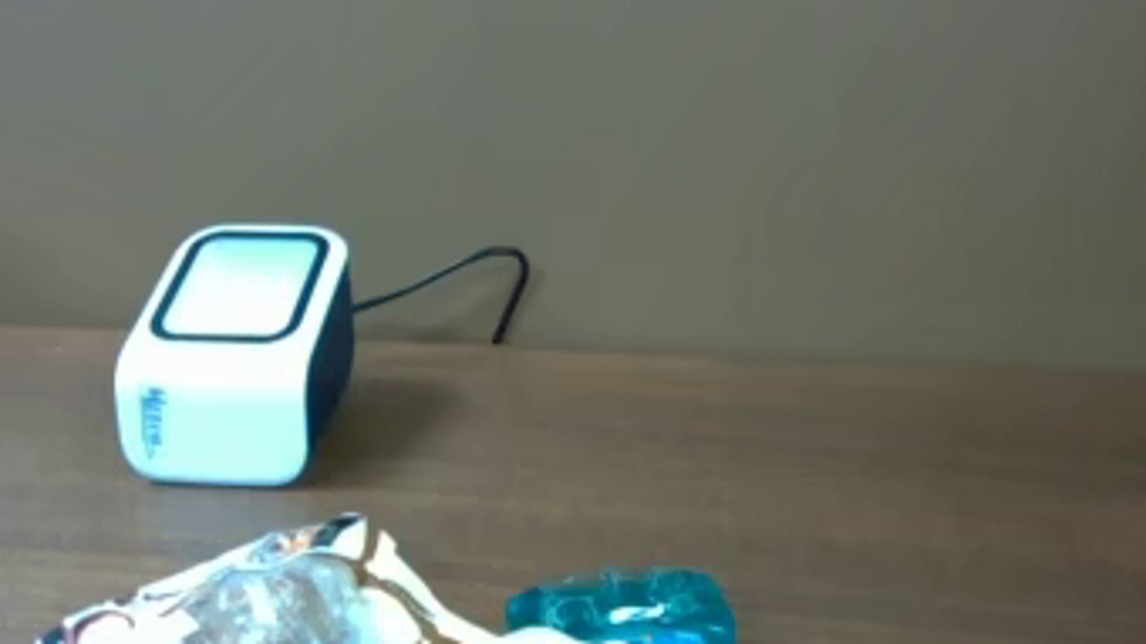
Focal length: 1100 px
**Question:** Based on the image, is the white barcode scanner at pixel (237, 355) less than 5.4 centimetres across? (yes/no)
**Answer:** no

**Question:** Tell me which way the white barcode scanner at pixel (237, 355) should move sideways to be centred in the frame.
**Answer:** right

